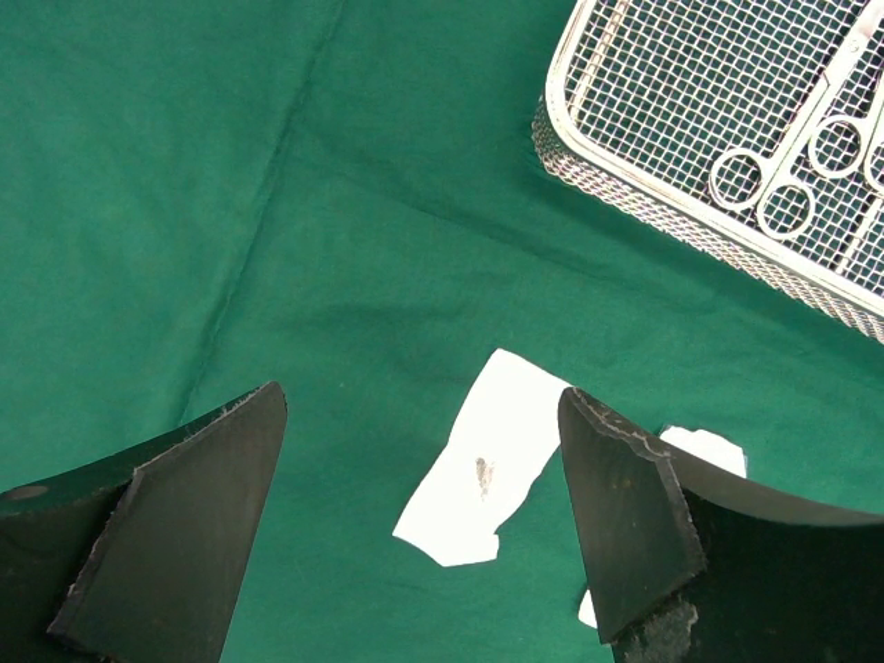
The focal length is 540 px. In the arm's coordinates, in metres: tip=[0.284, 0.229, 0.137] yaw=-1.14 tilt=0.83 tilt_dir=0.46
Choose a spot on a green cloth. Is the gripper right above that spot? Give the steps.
Green cloth: at (299, 194)
Going straight down, the gripper lands at: (437, 358)
Offset right in the picture ≈ -0.068 m
Offset up in the picture ≈ 0.079 m
Picture right, in the arm's axes = (cos(yaw), sin(yaw)) = (cos(-1.14), sin(-1.14)) = (0.418, -0.909)
Picture up, in the arm's axes = (-sin(yaw), cos(yaw)) = (0.909, 0.418)
Move = offset right · picture right + offset up · picture up = -0.068 · (0.418, -0.909) + 0.079 · (0.909, 0.418) = (0.043, 0.095) m
Goal = tip + move = (0.284, 0.229) + (0.043, 0.095) = (0.327, 0.324) m
Distance to move = √(0.043² + 0.095²) = 0.104 m
Lined up (within 0.02 m)? 0.104 ≥ 0.02, so no
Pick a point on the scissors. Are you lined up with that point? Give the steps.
Scissors: at (775, 169)
Going straight down, the gripper lands at: (437, 358)
Offset right in the picture ≈ 0.156 m
Offset up in the picture ≈ 0.091 m
Picture right, in the arm's axes = (cos(yaw), sin(yaw)) = (cos(-1.14), sin(-1.14)) = (0.418, -0.909)
Picture up, in the arm's axes = (-sin(yaw), cos(yaw)) = (0.909, 0.418)
Move = offset right · picture right + offset up · picture up = 0.156 · (0.418, -0.909) + 0.091 · (0.909, 0.418) = (0.148, -0.104) m
Goal = tip + move = (0.284, 0.229) + (0.148, -0.104) = (0.432, 0.125) m
Distance to move = √(0.148² + (-0.104)²) = 0.181 m
Lined up (within 0.02 m)? 0.181 ≥ 0.02, so no
